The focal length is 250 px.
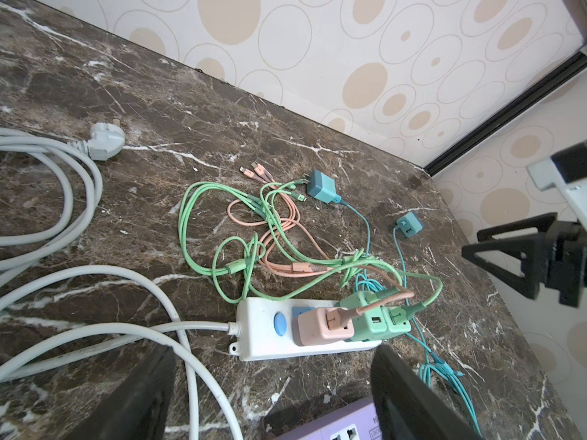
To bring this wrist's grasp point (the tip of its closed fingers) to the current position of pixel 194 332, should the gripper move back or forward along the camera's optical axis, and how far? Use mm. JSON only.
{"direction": "forward", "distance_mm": 132}

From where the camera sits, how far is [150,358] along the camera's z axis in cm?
7.9

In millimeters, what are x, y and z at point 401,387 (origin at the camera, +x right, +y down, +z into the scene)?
(32, 47, 77)

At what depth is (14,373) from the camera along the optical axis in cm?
14.5

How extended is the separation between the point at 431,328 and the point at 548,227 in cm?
21.0

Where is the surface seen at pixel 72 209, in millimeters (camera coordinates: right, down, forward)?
(-204, -9, 209)

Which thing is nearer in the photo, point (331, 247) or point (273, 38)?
point (331, 247)

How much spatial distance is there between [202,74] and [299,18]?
200mm

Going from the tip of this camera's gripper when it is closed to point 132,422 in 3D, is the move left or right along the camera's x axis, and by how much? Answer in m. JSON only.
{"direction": "left", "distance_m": 0.035}

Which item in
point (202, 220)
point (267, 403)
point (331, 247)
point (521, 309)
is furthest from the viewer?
point (521, 309)

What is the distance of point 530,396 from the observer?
50.1 cm

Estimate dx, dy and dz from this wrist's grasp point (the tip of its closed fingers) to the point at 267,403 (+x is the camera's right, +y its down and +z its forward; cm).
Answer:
(-1.6, 11.3, 13.9)

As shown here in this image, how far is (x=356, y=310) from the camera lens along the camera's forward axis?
0.646ft

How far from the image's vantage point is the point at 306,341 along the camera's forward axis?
233 mm

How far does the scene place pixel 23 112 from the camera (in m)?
0.230

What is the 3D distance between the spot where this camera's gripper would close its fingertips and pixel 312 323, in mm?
140

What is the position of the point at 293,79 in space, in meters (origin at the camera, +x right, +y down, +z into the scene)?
(-0.003, -0.284, 0.537)

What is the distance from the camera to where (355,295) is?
0.893 feet

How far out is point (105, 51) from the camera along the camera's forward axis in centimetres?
33.1

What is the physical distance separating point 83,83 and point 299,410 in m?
0.433

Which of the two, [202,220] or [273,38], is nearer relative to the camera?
[202,220]

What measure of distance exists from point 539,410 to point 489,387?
14.5 cm

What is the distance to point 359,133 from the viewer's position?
2.331 ft

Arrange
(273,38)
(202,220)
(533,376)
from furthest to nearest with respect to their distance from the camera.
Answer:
1. (533,376)
2. (273,38)
3. (202,220)

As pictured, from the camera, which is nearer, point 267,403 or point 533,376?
point 267,403

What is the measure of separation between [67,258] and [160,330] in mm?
100

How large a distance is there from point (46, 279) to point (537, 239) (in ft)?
1.490
